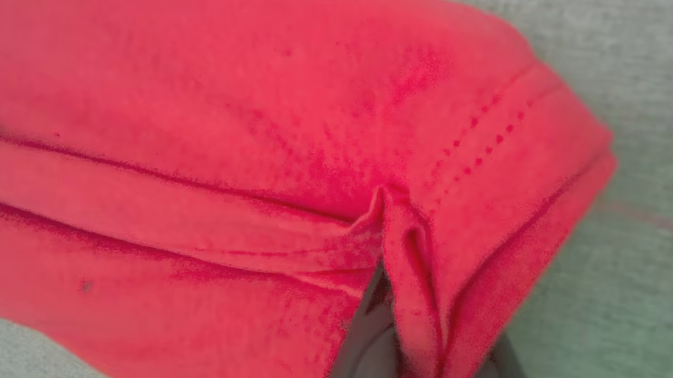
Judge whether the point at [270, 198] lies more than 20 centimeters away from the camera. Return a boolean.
false
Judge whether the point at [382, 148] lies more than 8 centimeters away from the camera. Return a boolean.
true
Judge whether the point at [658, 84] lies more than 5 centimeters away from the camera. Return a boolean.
true
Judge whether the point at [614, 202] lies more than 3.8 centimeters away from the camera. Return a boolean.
true
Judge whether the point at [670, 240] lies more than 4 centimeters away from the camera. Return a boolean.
true
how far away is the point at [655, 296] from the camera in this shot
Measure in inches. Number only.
3.0
